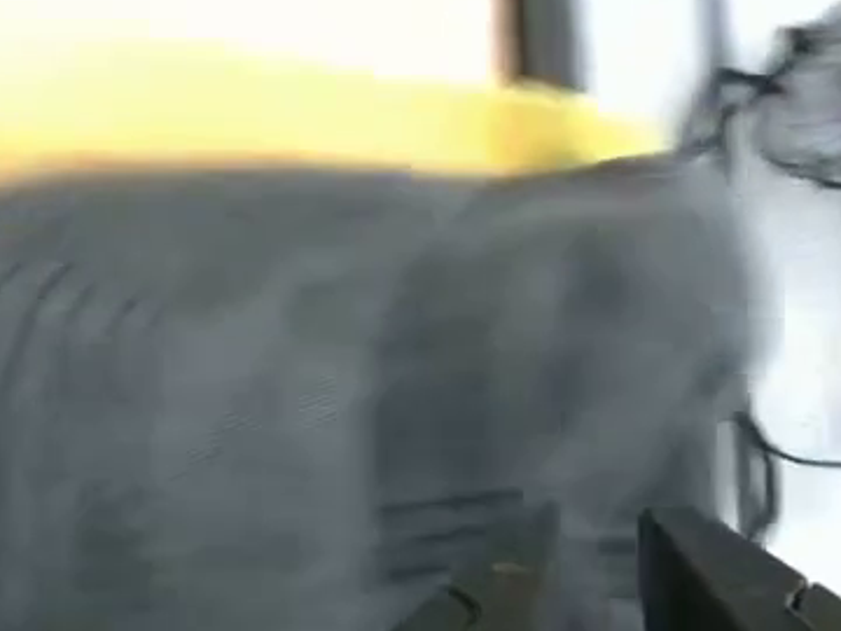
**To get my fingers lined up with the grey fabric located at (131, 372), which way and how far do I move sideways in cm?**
Roughly 8.2cm left.

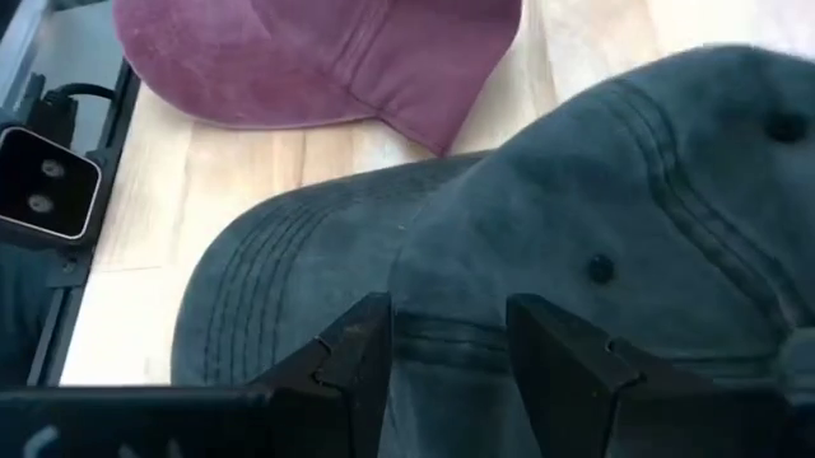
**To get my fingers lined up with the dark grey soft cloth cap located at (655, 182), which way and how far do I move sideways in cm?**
Roughly 5.9cm right.

